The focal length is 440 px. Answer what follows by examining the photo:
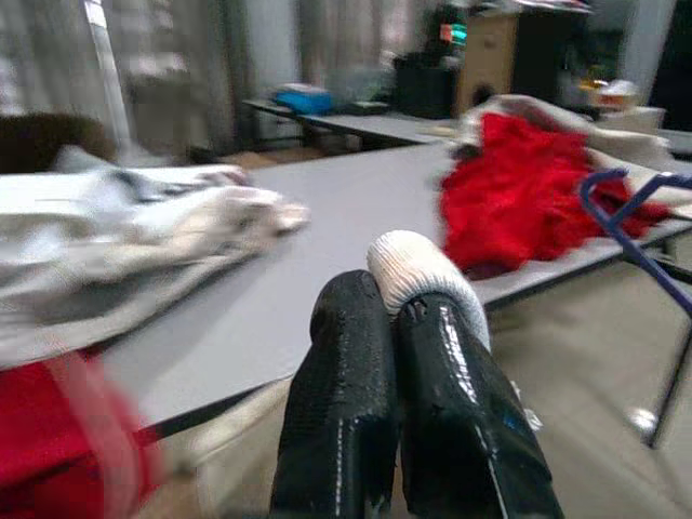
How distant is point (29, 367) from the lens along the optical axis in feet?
0.946

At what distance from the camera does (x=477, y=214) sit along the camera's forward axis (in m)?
0.540

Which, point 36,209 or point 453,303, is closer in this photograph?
point 453,303

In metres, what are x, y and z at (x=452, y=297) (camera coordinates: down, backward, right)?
(0.007, -0.081, 0.018)

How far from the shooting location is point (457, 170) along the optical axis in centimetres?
75.0

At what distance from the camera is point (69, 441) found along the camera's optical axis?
0.246 m

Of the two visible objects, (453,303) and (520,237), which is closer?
(453,303)

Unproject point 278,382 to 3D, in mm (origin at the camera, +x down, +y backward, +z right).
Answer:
(93, -337, -56)

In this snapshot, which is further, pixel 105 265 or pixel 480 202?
pixel 480 202

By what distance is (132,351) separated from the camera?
369 mm

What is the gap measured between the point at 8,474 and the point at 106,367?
127 mm

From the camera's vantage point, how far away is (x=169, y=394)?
12.83 inches

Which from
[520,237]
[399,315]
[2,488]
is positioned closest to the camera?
[399,315]

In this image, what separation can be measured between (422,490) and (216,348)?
13.20 inches

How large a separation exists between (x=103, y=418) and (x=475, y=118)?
0.692 meters

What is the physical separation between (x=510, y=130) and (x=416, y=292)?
2.371 feet

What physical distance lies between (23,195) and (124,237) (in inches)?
3.26

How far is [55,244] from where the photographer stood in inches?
13.34

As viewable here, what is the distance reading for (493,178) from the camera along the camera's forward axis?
25.92 inches

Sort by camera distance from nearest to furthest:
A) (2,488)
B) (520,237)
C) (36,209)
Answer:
(2,488) < (36,209) < (520,237)

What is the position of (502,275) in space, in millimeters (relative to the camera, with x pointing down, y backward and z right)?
(15, -485, 166)

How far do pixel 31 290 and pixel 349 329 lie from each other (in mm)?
329

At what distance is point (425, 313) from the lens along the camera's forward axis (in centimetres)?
7.4
